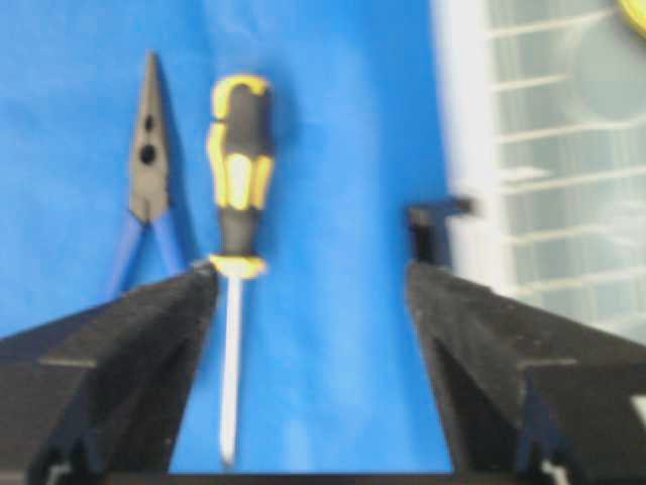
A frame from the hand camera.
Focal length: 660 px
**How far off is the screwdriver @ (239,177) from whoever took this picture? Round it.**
11 inches.

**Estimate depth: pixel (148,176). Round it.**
12 inches.

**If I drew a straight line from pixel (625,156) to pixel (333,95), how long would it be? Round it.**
5 inches.

